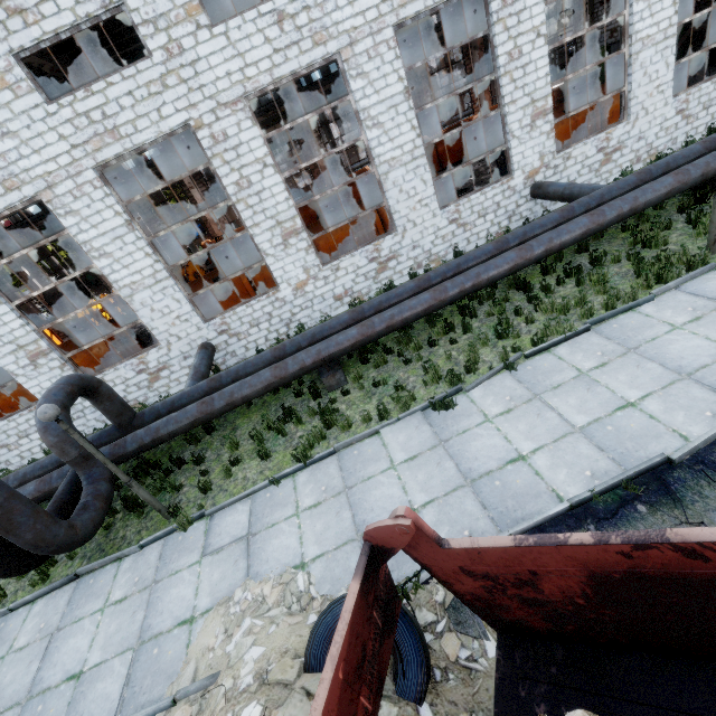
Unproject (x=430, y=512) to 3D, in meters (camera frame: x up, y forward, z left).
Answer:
(-2.48, 5.73, -1.15)

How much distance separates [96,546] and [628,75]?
20.6 m

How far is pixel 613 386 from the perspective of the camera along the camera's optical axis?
6.30m

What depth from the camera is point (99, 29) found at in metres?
12.9

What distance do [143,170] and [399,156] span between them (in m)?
22.0

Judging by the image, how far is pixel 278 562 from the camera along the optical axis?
19.9ft

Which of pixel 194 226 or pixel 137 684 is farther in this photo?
pixel 194 226

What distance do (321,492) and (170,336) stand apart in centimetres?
846

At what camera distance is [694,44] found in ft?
66.4

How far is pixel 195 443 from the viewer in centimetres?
980

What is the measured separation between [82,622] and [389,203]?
507 inches

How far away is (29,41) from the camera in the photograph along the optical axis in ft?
27.3

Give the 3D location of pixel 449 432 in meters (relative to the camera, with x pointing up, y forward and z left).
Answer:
(-1.43, 6.88, -1.75)

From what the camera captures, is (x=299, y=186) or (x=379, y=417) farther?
(x=299, y=186)

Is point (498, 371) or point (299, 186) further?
point (299, 186)

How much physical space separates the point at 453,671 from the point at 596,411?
445cm

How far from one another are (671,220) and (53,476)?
1711 centimetres

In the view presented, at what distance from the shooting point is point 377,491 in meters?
6.43

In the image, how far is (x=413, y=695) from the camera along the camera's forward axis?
3.68 metres

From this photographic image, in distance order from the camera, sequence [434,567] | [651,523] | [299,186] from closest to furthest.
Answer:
1. [434,567]
2. [651,523]
3. [299,186]

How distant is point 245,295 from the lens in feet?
49.2

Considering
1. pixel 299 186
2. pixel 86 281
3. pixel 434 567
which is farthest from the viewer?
pixel 86 281

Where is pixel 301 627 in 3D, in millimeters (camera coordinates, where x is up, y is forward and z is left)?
(-3637, 4840, 764)
